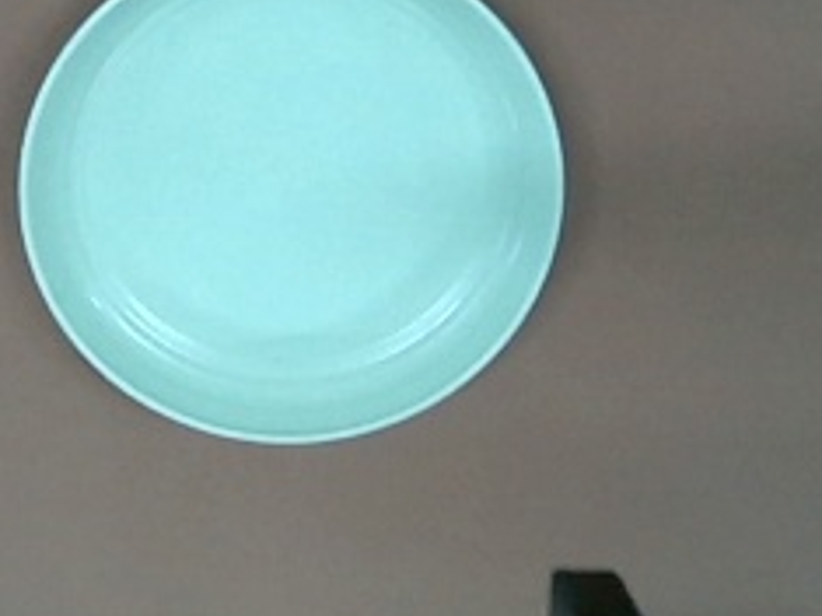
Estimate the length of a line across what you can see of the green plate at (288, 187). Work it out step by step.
True size: about 19.9 cm
Opposite edges: (19, 189), (564, 189)
Size in the image = 564 - 19 = 545 px
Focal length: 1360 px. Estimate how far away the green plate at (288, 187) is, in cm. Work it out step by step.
Depth = focal length * true size / size in the image = 1360 * 19.9 / 545 = 49.7 cm
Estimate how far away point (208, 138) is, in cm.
51.1
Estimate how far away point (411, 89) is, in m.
0.505
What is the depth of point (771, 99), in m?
0.509
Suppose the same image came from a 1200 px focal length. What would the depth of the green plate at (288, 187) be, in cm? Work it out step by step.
Depth = focal length * true size / size in the image = 1200 * 19.9 / 545 = 43.8 cm
